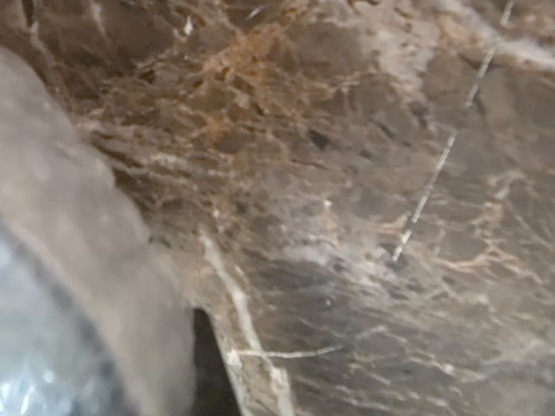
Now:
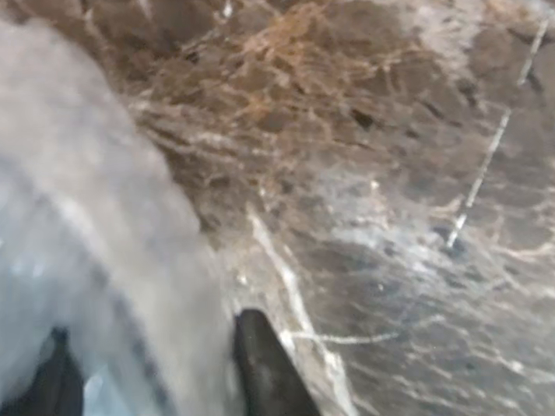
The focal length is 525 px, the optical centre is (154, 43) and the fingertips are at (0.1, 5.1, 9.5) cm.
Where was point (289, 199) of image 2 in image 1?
[242, 219]
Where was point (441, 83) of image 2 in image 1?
[395, 105]
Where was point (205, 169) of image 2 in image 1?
[158, 191]
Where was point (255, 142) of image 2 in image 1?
[211, 163]
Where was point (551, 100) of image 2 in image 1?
[493, 122]
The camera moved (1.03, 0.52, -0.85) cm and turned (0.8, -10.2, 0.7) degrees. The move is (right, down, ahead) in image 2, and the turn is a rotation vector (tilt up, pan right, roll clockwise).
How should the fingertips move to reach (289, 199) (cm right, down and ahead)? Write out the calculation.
Same point in image 1: (242, 219)
Lens distortion: small
Without the rotation = (242, 219) rotated by (-0.8, 10.2, -0.7) degrees = (345, 234)
Parallax in x = 345 - 289 = 56 px
Pixels from centre = 345 - 154 = 191 px
Depth = (focal length * move right - pixels from centre * move ahead) / parallax = (525 * 1.03 - 191 * (-0.85)) / 56 = (540.75 - (-162.35)) / 56 = 703.1 / 56 = 12.6 cm
Right of the camera ≈ 3.2 cm
Down from the camera ≈ 3.5 cm
From the fingertips = (right, down, depth) - fingertips = (3.2, 3.5, 12.6) - (0.1, 5.1, 9.5) = (3.1, -1.6, 3.1) cm
Between the fingers? no
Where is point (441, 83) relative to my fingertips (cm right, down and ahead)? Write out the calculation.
Same point in image 1: (395, 105)
Lens distortion: small
Without the rotation = (395, 105) rotated by (-0.8, 10.2, -0.7) degrees = (521, 116)
Parallax in x = 521 - 441 = 80 px
Pixels from centre = 521 - 154 = 367 px
Depth = (focal length * move right - pixels from centre * move ahead) / parallax = (525 * 1.03 - 367 * (-0.85)) / 80 = (540.75 - (-311.95)) / 80 = 852.7 / 80 = 10.7 cm
Right of the camera = (x - centre x) * depth / focal length = (441 - 154) * 10.7 / 525 = 5.8 cm
Down from the camera = (y - centre y) * depth / focal length = (83 - 43) * 10.7 / 525 = 0.8 cm
From the fingertips = (right, down, depth) - fingertips = (5.8, 0.8, 10.7) - (0.1, 5.1, 9.5) = (5.7, -4.3, 1.2) cm
Between the fingers? no
